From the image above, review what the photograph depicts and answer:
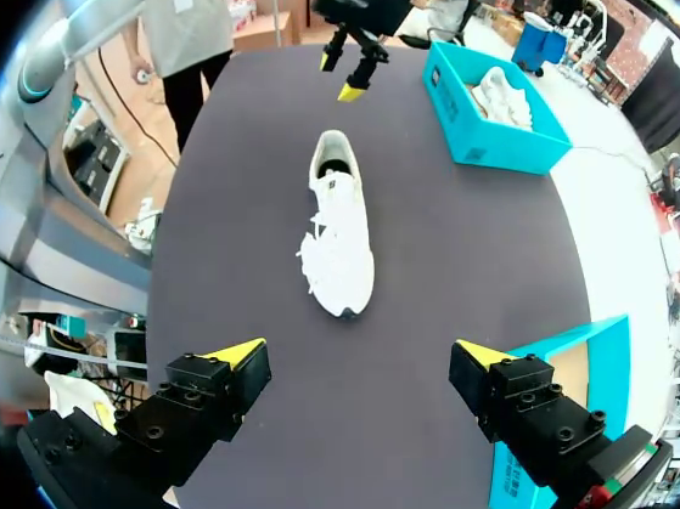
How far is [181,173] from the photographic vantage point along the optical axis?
49.5 centimetres

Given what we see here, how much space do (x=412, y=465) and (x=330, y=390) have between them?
205mm

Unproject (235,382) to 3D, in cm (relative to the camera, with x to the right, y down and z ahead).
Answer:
(-3.9, 4.7, 8.1)

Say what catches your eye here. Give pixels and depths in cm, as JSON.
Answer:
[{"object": "sneaker", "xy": [340, 226], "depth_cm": 35.8}]

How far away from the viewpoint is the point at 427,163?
50.0 centimetres

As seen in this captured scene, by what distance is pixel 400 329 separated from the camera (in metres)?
0.39

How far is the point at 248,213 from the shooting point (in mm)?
459

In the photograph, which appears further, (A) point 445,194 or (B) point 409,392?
(A) point 445,194

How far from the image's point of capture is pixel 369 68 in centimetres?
26.3

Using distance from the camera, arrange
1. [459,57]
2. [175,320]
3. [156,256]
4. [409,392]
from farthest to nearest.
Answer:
[459,57]
[156,256]
[175,320]
[409,392]

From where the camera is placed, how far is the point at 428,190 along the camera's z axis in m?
0.48

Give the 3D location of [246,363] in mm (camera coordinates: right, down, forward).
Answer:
(-38, 43, 91)

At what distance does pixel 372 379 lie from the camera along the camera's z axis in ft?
1.20

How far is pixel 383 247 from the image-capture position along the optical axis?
1.435 ft

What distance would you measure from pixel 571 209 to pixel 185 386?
229.3 centimetres

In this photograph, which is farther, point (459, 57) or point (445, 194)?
point (459, 57)

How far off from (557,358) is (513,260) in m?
0.24

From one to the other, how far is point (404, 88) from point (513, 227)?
47.6cm
